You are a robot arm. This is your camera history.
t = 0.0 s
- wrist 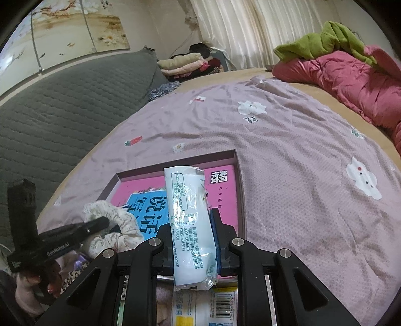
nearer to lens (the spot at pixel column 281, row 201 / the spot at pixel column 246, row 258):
The spot at pixel column 246, row 258
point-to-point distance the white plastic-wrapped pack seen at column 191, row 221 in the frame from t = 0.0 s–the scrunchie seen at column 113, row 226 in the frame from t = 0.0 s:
18.4 cm
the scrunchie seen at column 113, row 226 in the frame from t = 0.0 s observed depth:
20.1 cm
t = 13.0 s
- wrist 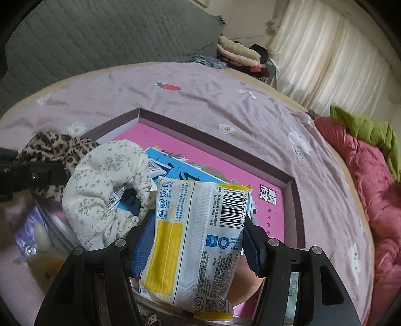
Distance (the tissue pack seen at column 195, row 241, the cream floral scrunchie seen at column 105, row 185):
7.4 cm
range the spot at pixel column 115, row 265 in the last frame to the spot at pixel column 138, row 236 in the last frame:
2.6 cm
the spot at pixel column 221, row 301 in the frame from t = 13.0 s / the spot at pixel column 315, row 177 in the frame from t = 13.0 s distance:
33.9 cm
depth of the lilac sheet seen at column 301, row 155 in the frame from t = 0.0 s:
23.9 cm
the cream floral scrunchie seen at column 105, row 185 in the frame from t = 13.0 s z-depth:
9.7 cm
